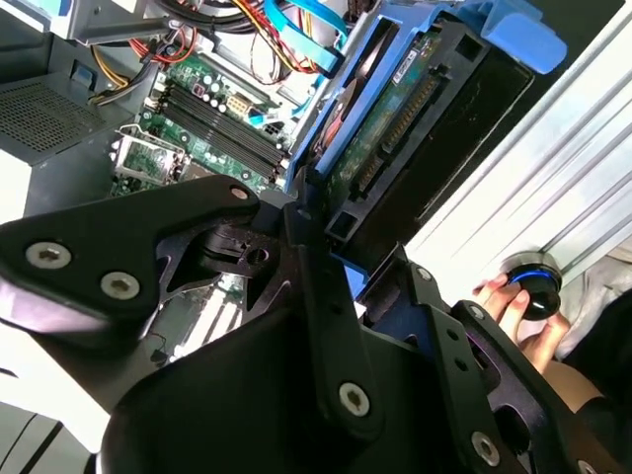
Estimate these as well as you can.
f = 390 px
Estimate the true distance between the round black knob located at column 534, row 286 and the ribbed table located at column 557, row 157. Answer in m. Round it. Answer: About 0.14m.
How much more remote from the camera is the spot at column 231, row 216 than the spot at column 45, row 221 (m)? Round it. Answer: About 0.03m.
How far is the round black knob located at column 534, row 286 from me, looking through this camera (m)? Round it. Answer: About 0.42m.
what depth is the ribbed table located at column 557, row 157 at
Answer in m. Round it. Answer: About 0.39m.
